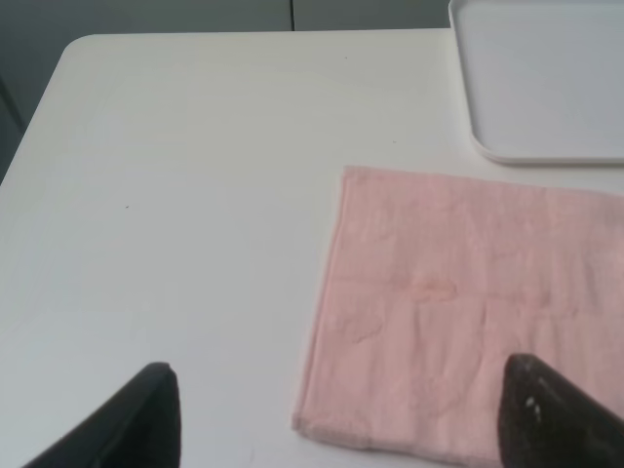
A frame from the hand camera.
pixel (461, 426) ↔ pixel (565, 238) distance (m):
0.182
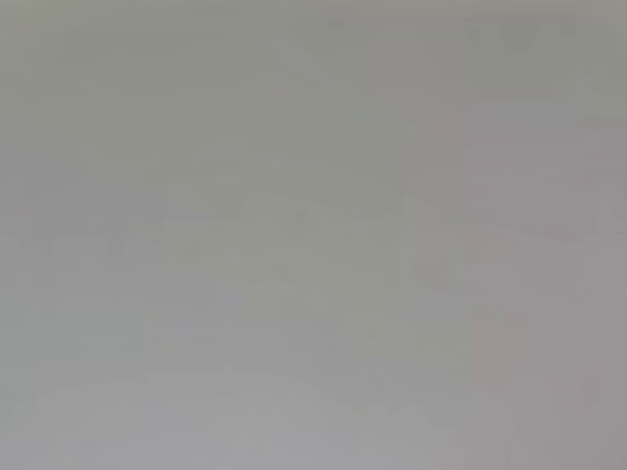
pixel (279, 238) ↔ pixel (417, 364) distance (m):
0.041
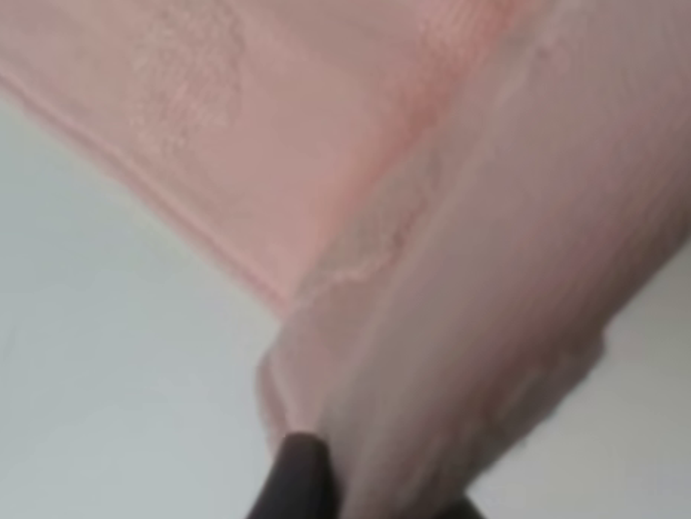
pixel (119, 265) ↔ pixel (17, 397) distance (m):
0.043
